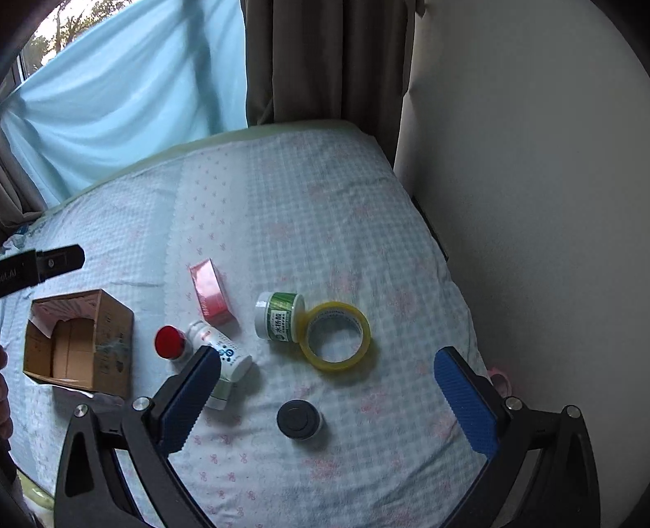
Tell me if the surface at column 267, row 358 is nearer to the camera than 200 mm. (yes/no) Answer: No.
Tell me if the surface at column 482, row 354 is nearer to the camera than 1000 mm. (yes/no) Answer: Yes.
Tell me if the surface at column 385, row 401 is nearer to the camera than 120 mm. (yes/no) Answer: No.
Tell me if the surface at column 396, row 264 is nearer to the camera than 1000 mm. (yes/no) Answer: Yes.
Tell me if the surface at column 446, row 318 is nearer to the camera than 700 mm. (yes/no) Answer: Yes.
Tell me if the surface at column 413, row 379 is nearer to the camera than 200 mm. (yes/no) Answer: No.
